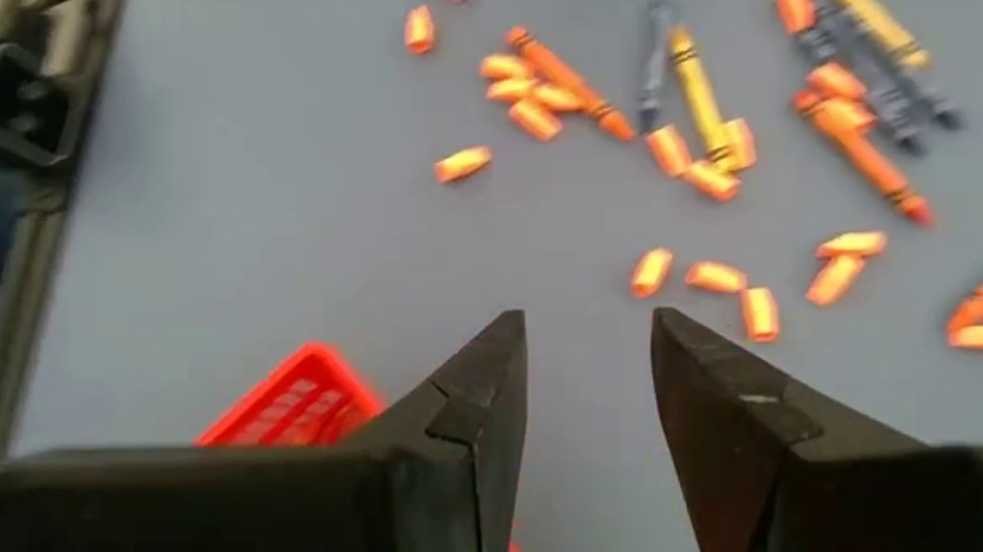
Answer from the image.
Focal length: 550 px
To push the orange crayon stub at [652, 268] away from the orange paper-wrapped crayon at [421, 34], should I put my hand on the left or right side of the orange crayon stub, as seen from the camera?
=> left
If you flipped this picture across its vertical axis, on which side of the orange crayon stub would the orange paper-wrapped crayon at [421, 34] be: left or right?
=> right
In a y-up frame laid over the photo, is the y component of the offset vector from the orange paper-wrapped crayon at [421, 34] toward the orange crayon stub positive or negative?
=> negative
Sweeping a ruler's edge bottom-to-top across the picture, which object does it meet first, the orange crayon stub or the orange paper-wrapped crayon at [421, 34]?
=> the orange crayon stub
